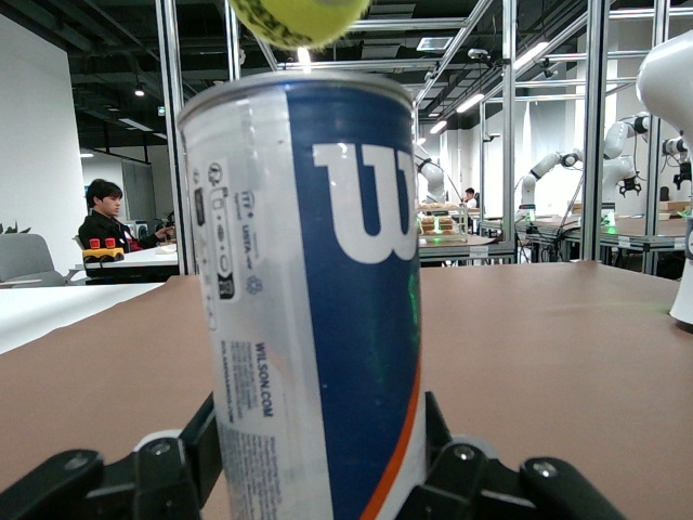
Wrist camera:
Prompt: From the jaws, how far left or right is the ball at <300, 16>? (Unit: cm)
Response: left 0.8

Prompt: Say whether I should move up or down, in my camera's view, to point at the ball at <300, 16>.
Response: up

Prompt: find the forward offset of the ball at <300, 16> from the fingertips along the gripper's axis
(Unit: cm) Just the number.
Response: 0.8

